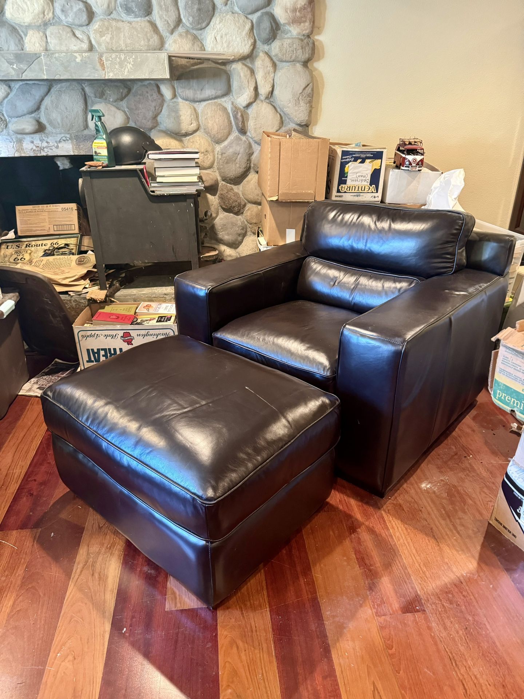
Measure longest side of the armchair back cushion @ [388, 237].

It's about 0.63 metres long.

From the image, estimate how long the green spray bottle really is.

Roughly 0.27 metres at its longest.

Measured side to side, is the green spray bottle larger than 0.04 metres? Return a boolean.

true

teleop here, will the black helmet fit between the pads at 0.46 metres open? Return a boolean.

true

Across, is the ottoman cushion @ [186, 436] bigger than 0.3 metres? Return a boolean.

true

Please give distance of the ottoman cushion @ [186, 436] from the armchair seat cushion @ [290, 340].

That's roughly 0.64 metres.

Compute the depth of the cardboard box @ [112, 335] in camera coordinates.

I'd say 2.74 metres.

